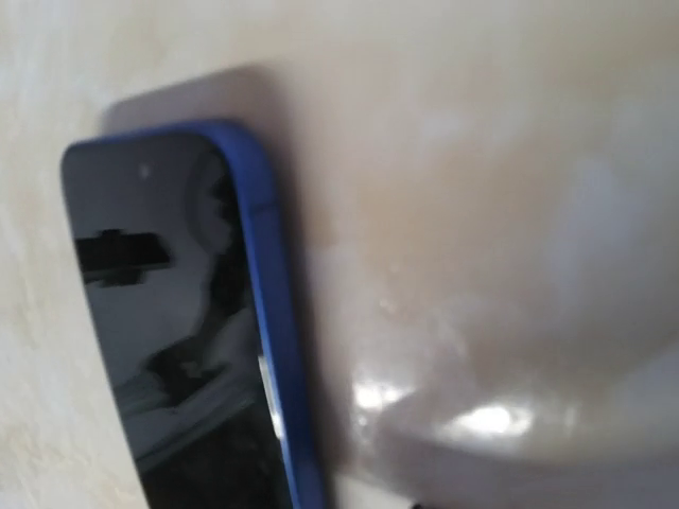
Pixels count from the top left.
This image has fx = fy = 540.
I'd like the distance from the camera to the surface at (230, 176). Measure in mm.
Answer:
80 mm
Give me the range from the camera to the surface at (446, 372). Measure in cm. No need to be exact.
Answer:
8 cm
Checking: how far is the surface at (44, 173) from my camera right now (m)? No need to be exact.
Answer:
0.15 m
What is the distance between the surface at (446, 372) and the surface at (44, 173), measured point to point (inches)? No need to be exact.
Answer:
5 in
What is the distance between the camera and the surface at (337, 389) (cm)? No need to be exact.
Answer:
10 cm
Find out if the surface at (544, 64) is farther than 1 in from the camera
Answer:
yes
